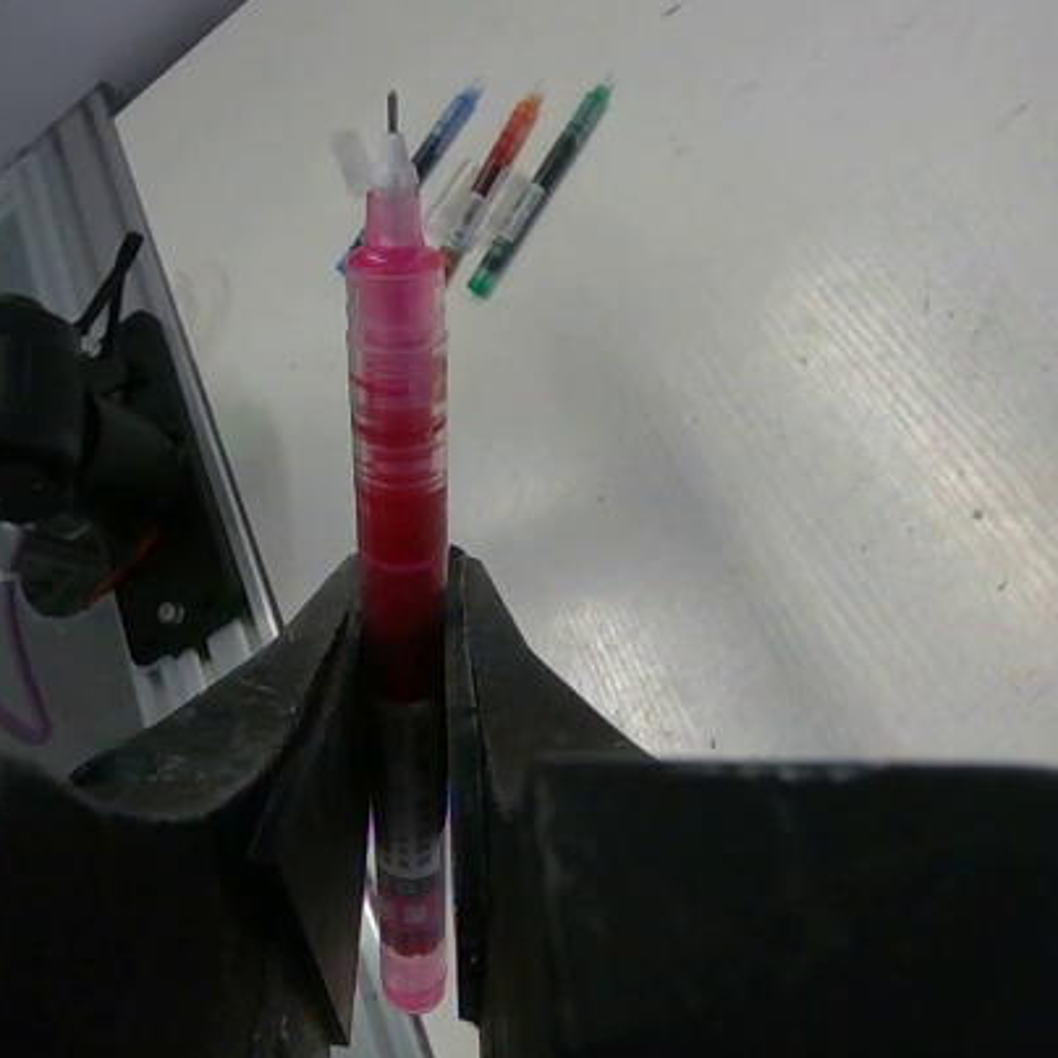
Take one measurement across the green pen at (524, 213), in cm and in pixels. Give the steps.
Real span ≈ 12.3 cm
Edges: (474, 292), (611, 78)
Span in the image = √((611 − 474)² + (292 − 78)²) = 254 px
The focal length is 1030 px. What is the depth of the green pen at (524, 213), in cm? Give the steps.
Depth = focal length × real span ÷ span in the image = 1030 × 12.3 ÷ 254 = 49.9 cm
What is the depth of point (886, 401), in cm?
39.2
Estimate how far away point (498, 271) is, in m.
0.494
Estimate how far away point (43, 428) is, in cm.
43.6
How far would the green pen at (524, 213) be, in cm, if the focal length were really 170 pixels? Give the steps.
Depth = focal length × real span ÷ span in the image = 170 × 12.3 ÷ 254 = 8.2 cm
